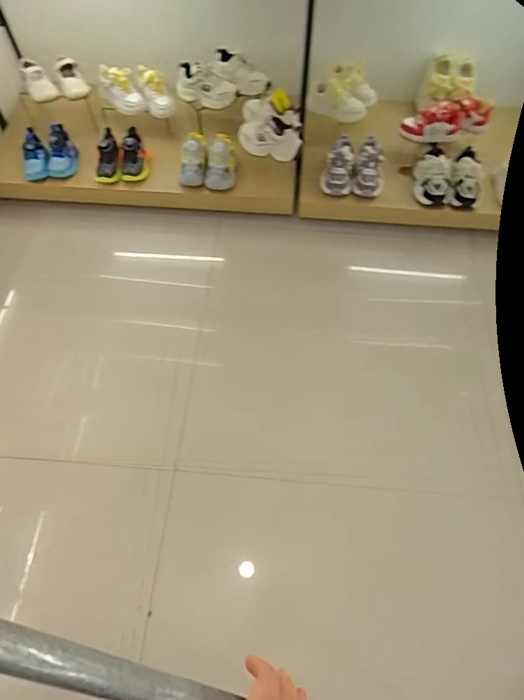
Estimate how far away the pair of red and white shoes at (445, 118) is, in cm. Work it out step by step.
Edges: (400, 134), (492, 107)
Physical size across the line of sight ≈ 28.5 cm
Apparent size = √((492 - 400)² + (134 - 107)²) = 96 px
Focal length ≈ 450 px
Distance from the camera = focal length × physical size / apparent size = 450 × 28.5 / 96 = 133.6 cm
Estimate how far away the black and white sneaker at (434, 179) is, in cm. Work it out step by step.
Edges: (434, 145), (430, 207)
Physical size across the line of sight ≈ 18.2 cm
Apparent size = √((434 - 430)² + (207 - 145)²) = 62 px
Distance from the camera = focal length × physical size / apparent size = 450 × 18.2 / 62 = 132.1 cm
